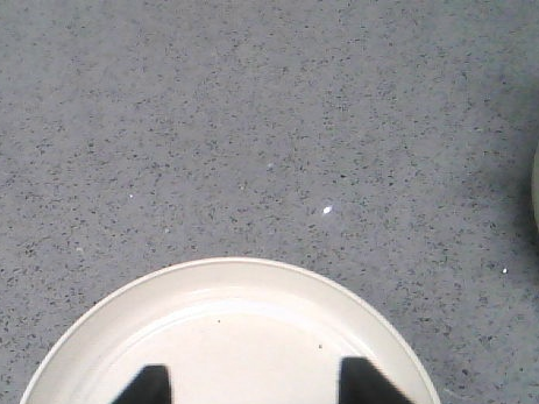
> Along the direction of approach, how far does the white plate seen at (x=252, y=337) lie ahead of the tips?
around 16.8 centimeters
> Does the hand's line of travel pass the white plate seen at (x=252, y=337) at a distance of 3 centimeters or less? Reply YES or NO.
NO
